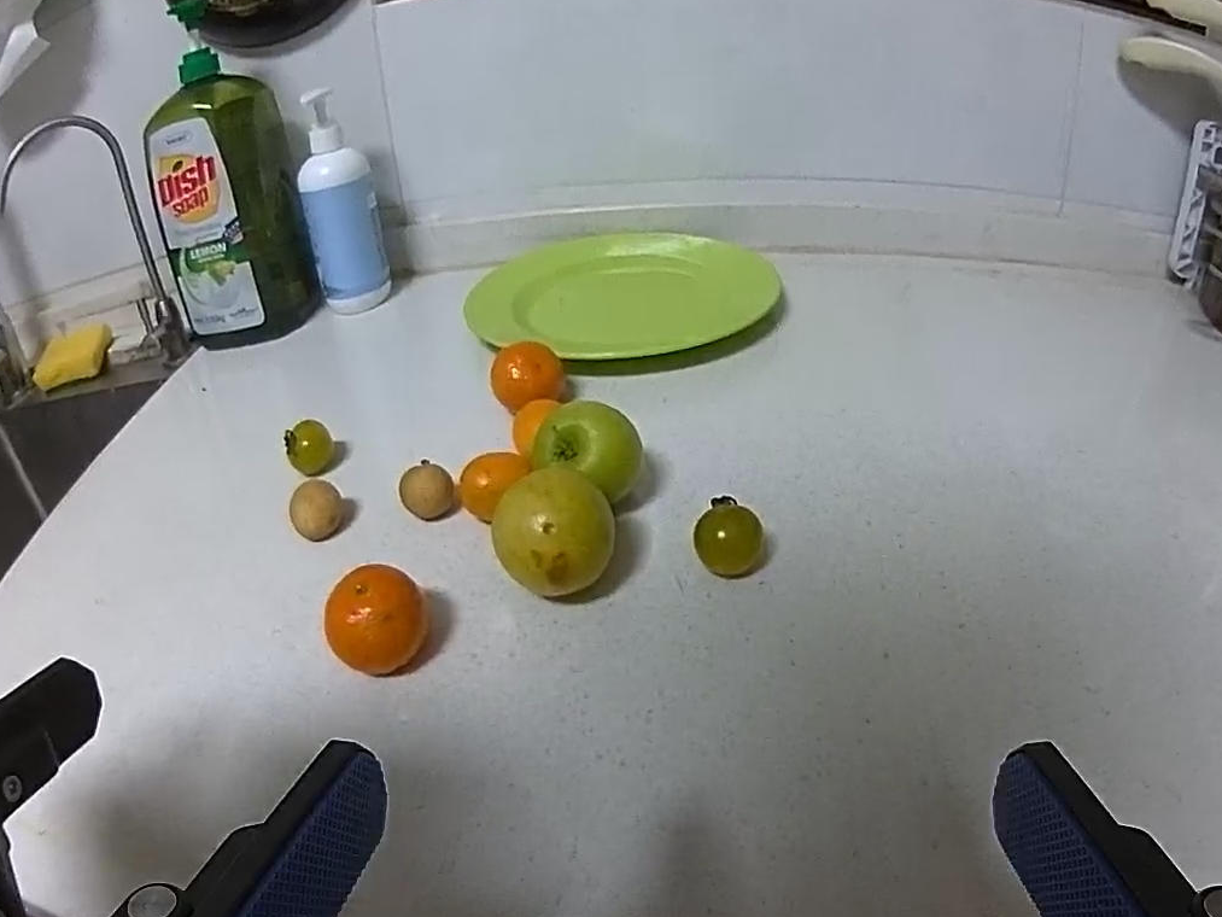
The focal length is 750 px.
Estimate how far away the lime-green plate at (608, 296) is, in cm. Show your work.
Physical span ≈ 21.9 cm
Opposite edges: (464, 314), (778, 279)
Span in the image = √((778 − 464)² + (314 − 279)²) = 316 px
Distance = focal length × physical span / span in the image = 750 × 21.9 / 316 = 52.0 cm
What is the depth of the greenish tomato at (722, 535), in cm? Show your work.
Physical span ≈ 3.0 cm
Opposite edges: (698, 519), (760, 560)
Span in the image = √((760 − 698)² + (560 − 519)²) = 74 px
Distance = focal length × physical span / span in the image = 750 × 3.0 / 74 = 30.4 cm
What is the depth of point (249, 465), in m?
0.390
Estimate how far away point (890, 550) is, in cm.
31.8
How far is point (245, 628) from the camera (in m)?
0.290
